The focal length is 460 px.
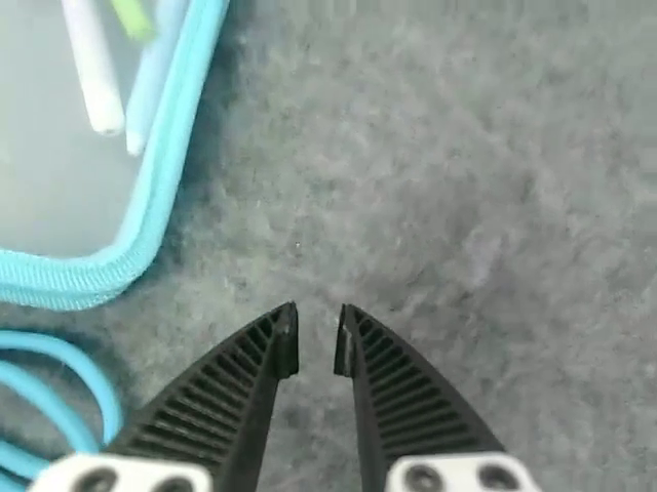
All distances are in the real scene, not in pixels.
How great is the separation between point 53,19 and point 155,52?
37mm

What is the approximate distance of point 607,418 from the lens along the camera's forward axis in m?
0.183

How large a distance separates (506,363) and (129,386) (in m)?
0.134

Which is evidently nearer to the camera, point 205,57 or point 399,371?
point 399,371

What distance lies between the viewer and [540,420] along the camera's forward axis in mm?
176

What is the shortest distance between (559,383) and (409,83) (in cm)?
13.6

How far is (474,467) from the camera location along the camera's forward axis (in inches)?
2.90

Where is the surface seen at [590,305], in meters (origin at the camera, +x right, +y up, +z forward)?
(0.104, -0.025, 0.192)

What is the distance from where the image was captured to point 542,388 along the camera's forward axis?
0.587 ft

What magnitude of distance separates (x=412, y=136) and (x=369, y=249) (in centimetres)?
5.3

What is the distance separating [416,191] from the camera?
18.6 cm

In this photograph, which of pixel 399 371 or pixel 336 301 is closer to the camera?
pixel 399 371

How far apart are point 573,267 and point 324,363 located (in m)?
0.113

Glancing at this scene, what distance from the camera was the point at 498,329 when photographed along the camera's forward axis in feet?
0.591

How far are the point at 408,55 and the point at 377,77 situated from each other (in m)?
0.019

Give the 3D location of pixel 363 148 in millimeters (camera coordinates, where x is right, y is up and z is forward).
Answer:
(10, 40, 185)

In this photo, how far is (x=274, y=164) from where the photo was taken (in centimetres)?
17.6

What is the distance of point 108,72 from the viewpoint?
0.169m

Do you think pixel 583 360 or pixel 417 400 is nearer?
pixel 417 400

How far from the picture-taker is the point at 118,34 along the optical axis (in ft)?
0.569

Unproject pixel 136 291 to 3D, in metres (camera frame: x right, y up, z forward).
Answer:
(-0.068, -0.015, 0.155)

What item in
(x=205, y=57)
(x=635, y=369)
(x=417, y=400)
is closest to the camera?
(x=417, y=400)

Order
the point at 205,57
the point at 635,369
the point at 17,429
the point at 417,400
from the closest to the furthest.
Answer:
the point at 417,400
the point at 17,429
the point at 205,57
the point at 635,369
